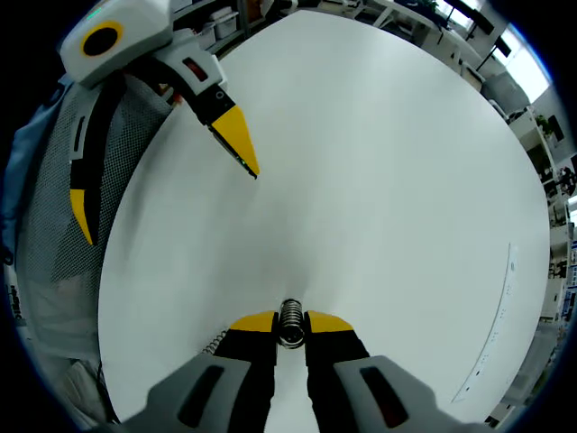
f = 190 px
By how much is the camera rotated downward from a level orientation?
78°
